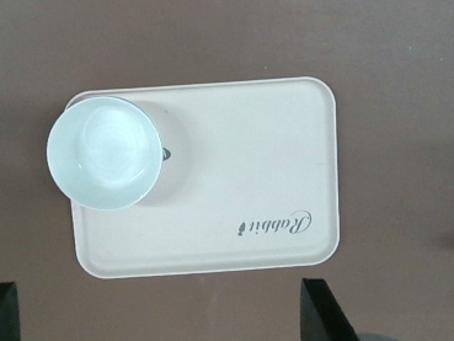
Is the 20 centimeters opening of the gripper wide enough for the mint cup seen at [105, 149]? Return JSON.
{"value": true}
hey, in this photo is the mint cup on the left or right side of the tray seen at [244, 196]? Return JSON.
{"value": "left"}
